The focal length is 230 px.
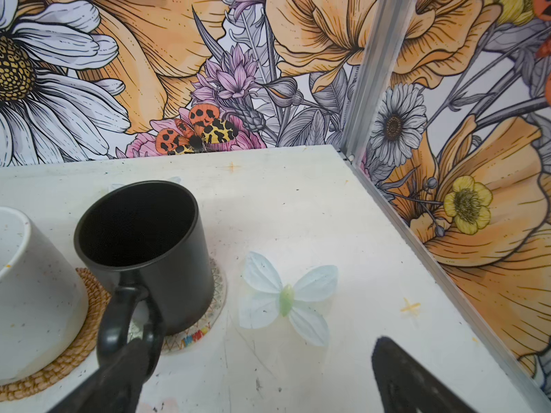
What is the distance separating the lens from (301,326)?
21.2 cm

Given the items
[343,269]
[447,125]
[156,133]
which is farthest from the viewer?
[156,133]

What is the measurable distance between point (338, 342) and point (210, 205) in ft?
0.719

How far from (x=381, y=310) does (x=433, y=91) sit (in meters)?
0.280

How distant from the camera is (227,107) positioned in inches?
16.32

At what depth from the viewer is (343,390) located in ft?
0.591

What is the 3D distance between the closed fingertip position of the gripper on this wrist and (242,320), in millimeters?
131

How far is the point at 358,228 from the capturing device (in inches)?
12.23

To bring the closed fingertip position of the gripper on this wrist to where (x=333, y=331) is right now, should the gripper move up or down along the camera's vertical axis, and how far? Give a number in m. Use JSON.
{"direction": "down", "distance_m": 0.053}

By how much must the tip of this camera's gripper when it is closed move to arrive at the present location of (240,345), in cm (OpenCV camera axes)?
(-2.3, 5.9, 10.5)

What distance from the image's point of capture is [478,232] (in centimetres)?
28.7

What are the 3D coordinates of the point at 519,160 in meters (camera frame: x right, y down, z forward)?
(0.236, -0.041, 0.246)

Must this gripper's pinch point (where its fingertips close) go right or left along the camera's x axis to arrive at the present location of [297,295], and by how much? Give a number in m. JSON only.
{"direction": "right", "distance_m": 0.029}

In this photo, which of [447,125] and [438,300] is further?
[447,125]

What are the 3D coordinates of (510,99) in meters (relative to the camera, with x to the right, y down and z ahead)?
(0.230, -0.098, 0.251)

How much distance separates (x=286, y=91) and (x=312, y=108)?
6.1cm

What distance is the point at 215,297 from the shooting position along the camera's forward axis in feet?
0.721

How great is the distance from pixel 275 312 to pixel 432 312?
155 millimetres

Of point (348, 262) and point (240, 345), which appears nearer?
point (240, 345)

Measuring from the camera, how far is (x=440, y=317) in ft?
0.760

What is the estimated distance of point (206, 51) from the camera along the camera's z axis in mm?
356

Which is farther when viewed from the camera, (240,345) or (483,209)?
(483,209)

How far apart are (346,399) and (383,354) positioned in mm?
127

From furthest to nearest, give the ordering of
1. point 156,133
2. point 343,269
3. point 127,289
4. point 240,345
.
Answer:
point 156,133 > point 343,269 > point 240,345 > point 127,289

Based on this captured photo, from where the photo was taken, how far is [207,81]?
38.1 centimetres

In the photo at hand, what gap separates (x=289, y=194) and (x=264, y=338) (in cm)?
19.7

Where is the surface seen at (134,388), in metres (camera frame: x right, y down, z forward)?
(-0.051, 0.061, 0.076)
